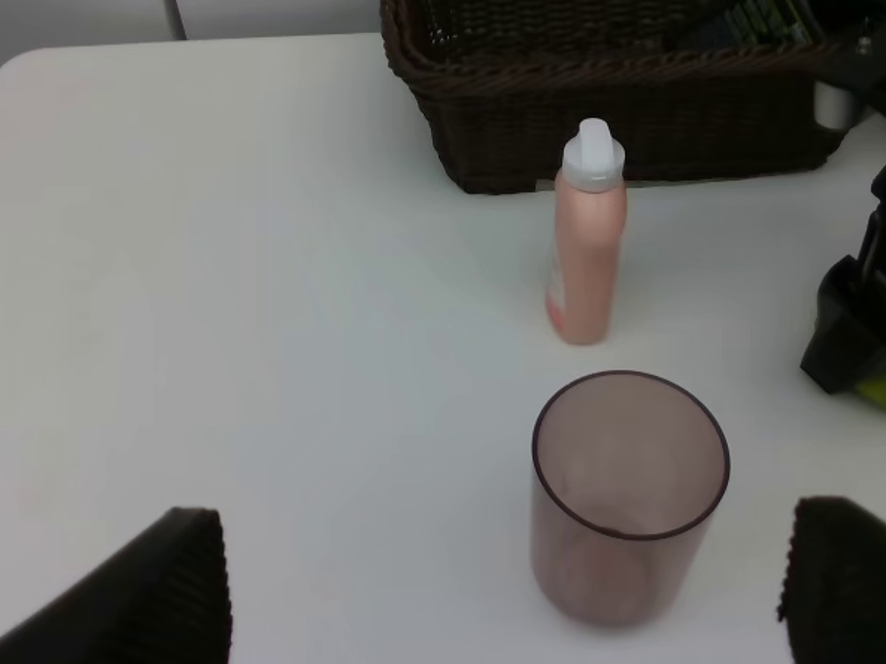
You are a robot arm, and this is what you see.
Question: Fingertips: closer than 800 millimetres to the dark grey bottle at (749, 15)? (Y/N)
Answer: Y.

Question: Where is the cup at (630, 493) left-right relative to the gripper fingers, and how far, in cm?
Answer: 6.2 centimetres to the right.

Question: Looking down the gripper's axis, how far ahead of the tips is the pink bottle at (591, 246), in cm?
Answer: 29.5 centimetres.

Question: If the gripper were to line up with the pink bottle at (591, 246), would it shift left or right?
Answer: Right.

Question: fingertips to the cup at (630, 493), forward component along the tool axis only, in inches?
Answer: 8.8 inches.

